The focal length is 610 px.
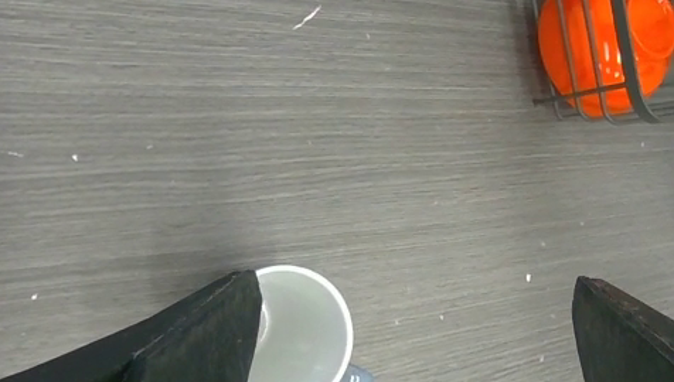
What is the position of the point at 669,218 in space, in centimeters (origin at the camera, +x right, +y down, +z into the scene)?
(29.6, 2.4, 50.8)

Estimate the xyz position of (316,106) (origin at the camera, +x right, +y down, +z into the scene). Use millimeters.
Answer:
(-11, -53, 393)

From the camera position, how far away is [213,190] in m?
0.364

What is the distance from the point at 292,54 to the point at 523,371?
27.4 centimetres

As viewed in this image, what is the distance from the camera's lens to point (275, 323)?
0.321 meters

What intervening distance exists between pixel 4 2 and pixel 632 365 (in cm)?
34.5

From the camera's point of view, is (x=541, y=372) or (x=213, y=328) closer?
(x=213, y=328)

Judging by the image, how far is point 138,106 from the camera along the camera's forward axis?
354 mm

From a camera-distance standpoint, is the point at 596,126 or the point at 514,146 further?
the point at 596,126

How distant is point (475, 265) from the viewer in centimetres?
42.5

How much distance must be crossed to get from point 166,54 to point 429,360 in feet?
0.820

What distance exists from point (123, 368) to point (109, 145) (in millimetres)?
276

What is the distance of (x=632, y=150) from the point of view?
0.499 meters

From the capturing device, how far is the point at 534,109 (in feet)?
1.513

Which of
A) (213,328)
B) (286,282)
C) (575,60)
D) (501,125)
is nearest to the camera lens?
(213,328)

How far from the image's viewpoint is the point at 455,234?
422 millimetres

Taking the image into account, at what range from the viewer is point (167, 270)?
13.76 inches

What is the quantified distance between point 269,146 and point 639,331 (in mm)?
301

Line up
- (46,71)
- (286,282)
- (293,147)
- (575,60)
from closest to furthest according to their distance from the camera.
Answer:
1. (286,282)
2. (46,71)
3. (293,147)
4. (575,60)

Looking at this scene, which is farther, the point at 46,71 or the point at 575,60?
the point at 575,60

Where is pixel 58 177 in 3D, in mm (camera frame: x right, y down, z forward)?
(-141, -6, 336)

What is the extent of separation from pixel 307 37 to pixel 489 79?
14.1 cm

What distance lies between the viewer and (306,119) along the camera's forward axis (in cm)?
39.0
